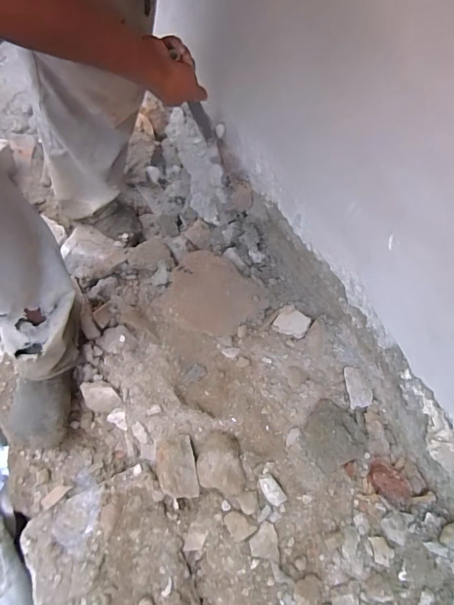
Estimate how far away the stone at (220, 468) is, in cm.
60.3
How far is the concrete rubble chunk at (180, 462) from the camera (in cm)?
60.0
